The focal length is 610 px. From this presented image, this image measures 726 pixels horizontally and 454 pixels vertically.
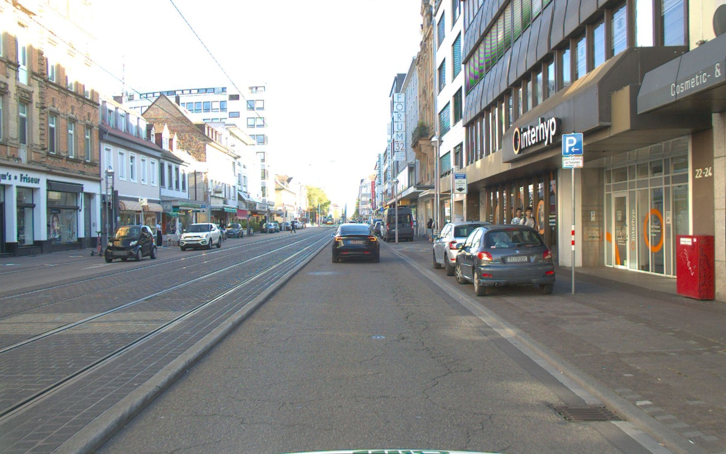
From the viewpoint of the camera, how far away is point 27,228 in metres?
32.2

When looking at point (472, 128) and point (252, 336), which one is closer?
point (252, 336)

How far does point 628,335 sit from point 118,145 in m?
41.9

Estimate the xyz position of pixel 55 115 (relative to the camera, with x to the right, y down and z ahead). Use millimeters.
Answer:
(-17605, -5746, 34287)

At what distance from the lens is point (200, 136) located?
231 feet

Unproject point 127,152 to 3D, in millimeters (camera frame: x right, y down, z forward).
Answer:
(-17877, -5005, 45272)

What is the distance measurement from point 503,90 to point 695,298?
15579 millimetres

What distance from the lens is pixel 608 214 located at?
757 inches

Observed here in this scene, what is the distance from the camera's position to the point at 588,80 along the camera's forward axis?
13.2 metres

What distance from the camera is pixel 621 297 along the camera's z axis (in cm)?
1186

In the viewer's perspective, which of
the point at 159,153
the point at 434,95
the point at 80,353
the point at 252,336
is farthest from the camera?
the point at 159,153

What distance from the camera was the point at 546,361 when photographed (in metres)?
7.11

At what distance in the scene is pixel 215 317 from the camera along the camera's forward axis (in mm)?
9467

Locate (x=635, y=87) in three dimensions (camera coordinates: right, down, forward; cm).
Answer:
(480, -232, 1100)

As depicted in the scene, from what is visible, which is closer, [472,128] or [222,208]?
[472,128]

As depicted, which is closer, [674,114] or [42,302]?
[674,114]

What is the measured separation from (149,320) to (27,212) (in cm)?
2706

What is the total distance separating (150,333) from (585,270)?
12808 mm

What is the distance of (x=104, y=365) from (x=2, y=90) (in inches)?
1086

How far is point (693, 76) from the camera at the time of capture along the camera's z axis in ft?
29.3

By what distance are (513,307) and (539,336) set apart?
277 cm

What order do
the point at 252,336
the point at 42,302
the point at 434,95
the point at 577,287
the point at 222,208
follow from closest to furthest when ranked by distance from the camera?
the point at 252,336 < the point at 42,302 < the point at 577,287 < the point at 434,95 < the point at 222,208

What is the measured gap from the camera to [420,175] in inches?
2285
